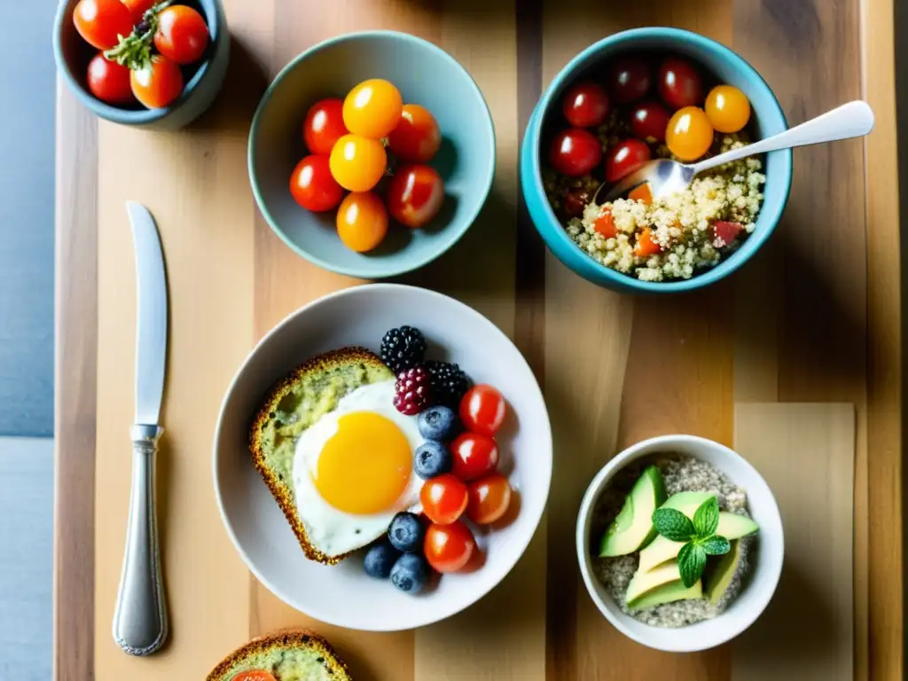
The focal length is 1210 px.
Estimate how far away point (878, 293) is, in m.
0.62
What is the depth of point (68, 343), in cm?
62.2
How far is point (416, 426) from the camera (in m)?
0.62
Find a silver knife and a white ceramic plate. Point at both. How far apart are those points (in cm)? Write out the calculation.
Silver knife: pixel (146, 434), depth ≈ 61.4 cm
White ceramic plate: pixel (348, 575), depth ≈ 61.9 cm
Offset in the image plane ≈ 12.5 cm
Depth offset = 61.9 - 61.4 = 0.5 cm
Straight-line distance = √(offset in the image plane² + depth offset²) = √(12.5² + 0.5²) = 12.5 cm
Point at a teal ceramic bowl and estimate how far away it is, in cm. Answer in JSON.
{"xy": [709, 64], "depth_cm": 57.7}
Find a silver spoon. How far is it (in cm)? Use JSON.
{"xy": [789, 138], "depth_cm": 55.1}
